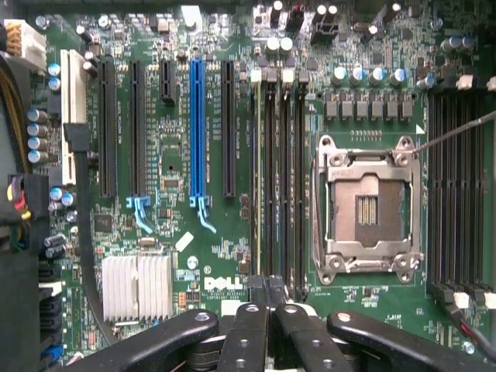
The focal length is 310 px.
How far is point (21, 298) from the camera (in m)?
0.17
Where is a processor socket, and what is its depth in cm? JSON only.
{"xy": [366, 213], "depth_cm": 21.4}
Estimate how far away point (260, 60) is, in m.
0.21
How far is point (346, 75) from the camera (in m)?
0.21
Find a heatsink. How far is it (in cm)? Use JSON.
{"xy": [136, 283], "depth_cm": 20.5}
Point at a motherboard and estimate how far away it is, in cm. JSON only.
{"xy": [257, 131], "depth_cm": 20.6}
